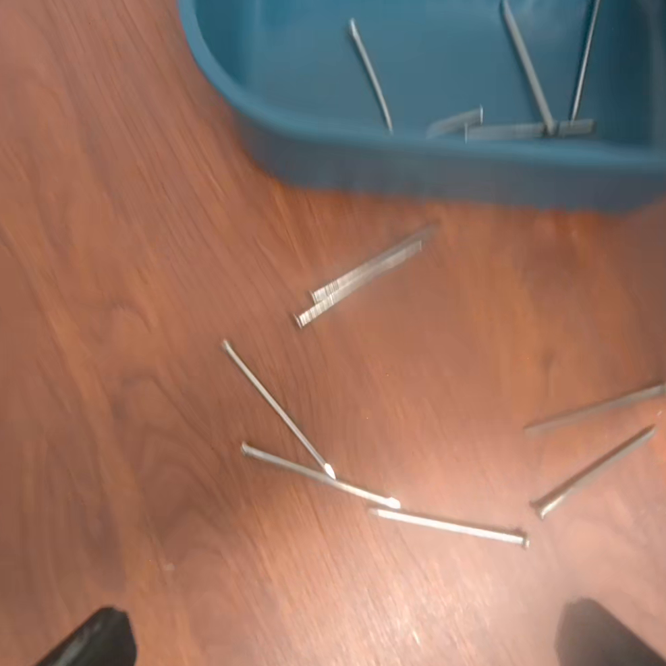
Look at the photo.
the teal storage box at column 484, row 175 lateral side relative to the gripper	right
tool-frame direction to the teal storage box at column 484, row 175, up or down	up
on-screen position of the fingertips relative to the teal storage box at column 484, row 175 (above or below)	below
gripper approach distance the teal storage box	13.8 cm
